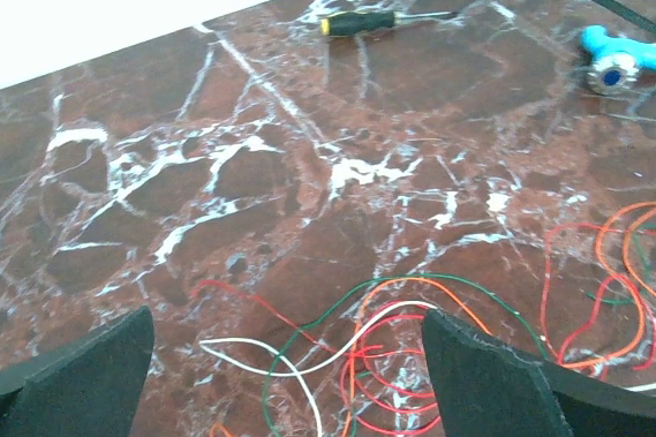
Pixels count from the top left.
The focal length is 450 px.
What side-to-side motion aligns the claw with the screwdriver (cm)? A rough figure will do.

Right by 7 cm

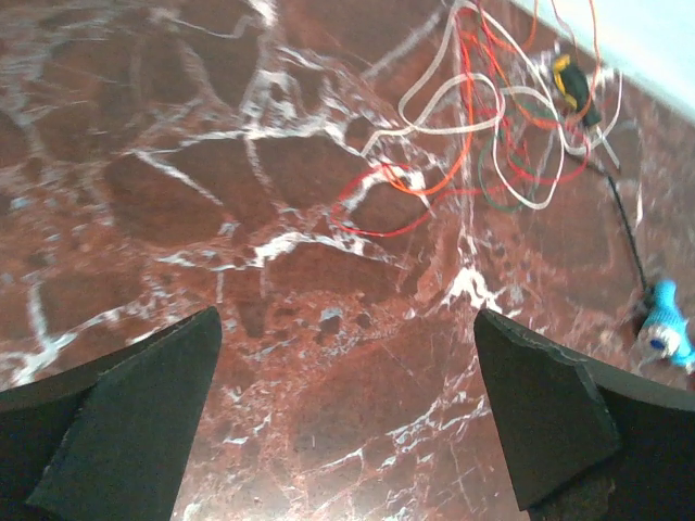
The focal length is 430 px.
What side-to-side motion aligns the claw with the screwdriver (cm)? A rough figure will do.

Right by 23 cm

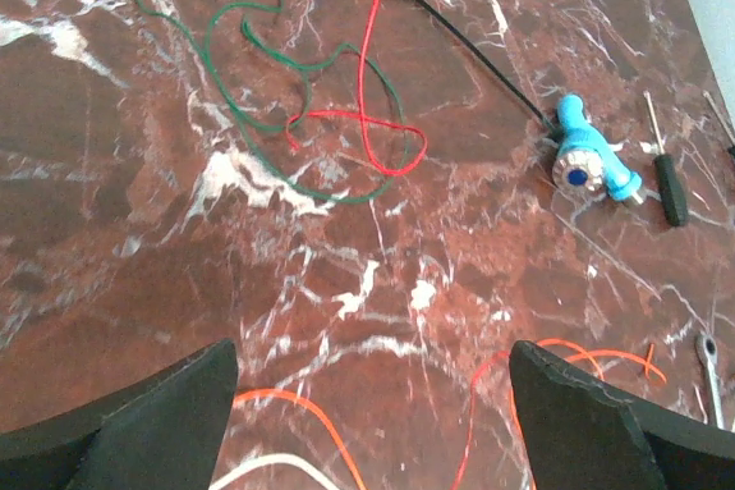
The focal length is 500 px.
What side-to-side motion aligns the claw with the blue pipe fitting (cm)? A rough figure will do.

Right by 16 cm

